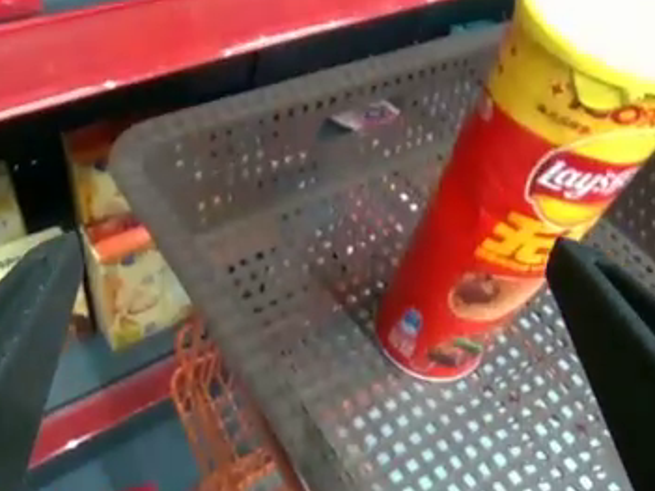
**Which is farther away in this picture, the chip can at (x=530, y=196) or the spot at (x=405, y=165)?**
The spot at (x=405, y=165) lies farther out.

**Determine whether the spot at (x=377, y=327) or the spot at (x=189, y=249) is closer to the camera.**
The spot at (x=189, y=249) sits closer.

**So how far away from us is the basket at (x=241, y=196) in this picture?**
Approximately 37.5 centimeters.

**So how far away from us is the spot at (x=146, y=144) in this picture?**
The camera is 31.8 centimeters from the spot at (x=146, y=144).

